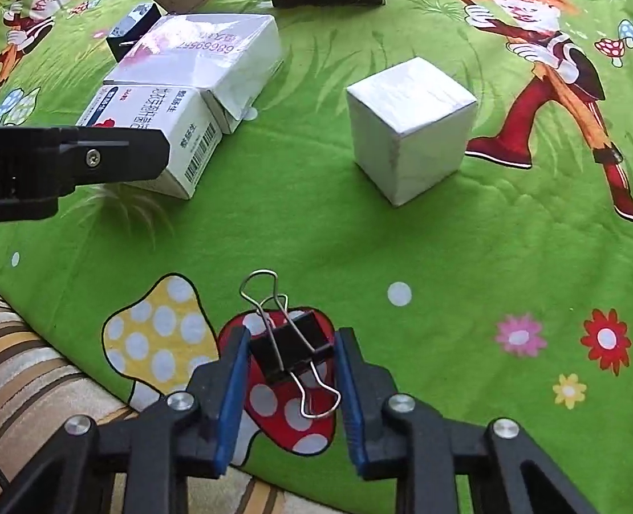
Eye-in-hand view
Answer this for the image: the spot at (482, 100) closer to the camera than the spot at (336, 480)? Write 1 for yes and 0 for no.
0
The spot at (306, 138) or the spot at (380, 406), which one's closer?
It looks like the spot at (380, 406) is nearer.
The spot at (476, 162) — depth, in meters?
Close to 0.153m.
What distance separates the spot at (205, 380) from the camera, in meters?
Approximately 0.088m.
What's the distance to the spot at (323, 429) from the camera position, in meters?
Depth: 0.123m.
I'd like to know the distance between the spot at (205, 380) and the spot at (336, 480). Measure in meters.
My estimate is 0.070m.
